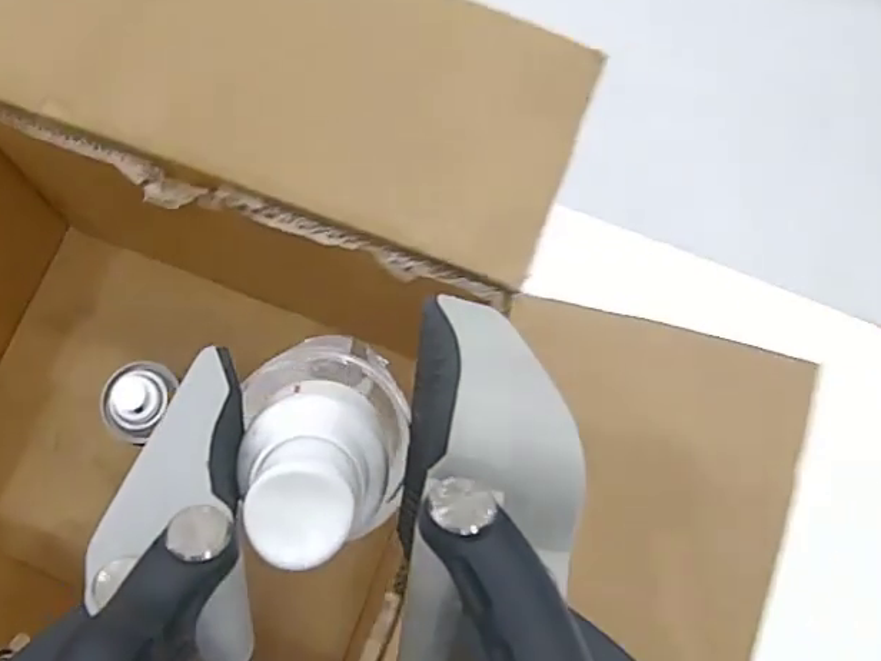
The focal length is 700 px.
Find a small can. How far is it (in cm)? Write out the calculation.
Position in the image: (140, 401)
Endpoints: (113, 431), (157, 366)
Size in pixels = sqrt((157 - 113)**2 + (431 - 366)**2) = 78 px
True size ~ 3.9 cm
Distance from the camera = focal length * true size / size in pixels = 700 * 3.9 / 78 = 35.0 cm
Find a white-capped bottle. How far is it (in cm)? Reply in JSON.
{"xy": [315, 464], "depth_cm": 10.0}
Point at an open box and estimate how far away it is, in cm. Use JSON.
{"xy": [0, 284], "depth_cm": 44.2}
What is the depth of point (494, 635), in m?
0.076
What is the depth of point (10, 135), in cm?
35.8
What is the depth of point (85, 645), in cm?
7.6
